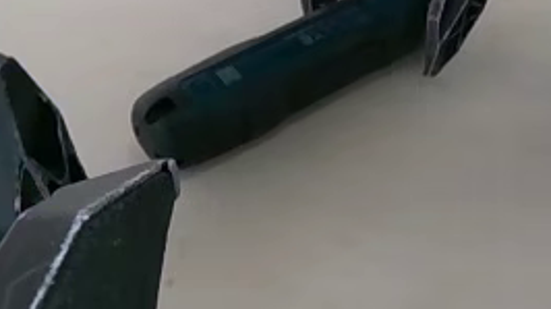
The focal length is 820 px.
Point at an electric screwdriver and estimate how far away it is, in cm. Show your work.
Position in the image: (241, 92)
Opposite edges: (278, 30), (314, 103)
Span in pixels = sqrt((314 - 278)^2 + (103 - 30)^2) = 81 px
Actual span ≈ 3.5 cm
Distance from the camera = focal length * actual span / span in pixels = 820 * 3.5 / 81 = 35.4 cm
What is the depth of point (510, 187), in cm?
32.9
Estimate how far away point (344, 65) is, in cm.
36.9
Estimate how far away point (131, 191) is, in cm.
8.6
